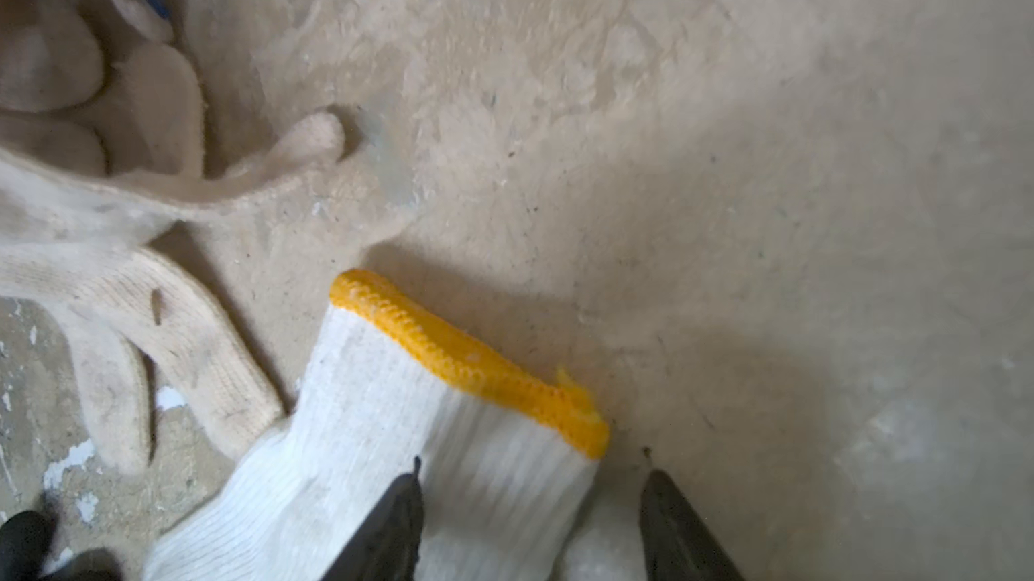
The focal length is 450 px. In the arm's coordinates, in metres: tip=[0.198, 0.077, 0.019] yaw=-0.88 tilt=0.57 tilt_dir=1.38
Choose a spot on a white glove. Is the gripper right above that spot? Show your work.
White glove: pixel (415, 433)
Spot straight below the gripper: (535, 490)
Gap right in the image: about -0.027 m
Gap up in the image: about 0.009 m
Image right, in the arm's axes = (cos(yaw), sin(yaw)) = (cos(-0.88), sin(-0.88)) = (0.637, -0.771)
Image up, in the arm's axes = (-sin(yaw), cos(yaw)) = (0.771, 0.637)
Move = gap right * image right + gap up * image up = -0.027 * (0.637, -0.771) + 0.009 * (0.771, 0.637) = (-0.010, 0.027) m
Goal = tip + move = (0.198, 0.077) + (-0.010, 0.027) = (0.188, 0.104) m
Distance to move = sqrt((-0.010)^2 + 0.027^2) = 0.029 m
Lined up (within 0.02 m)? 0.029 >= 0.02, so no
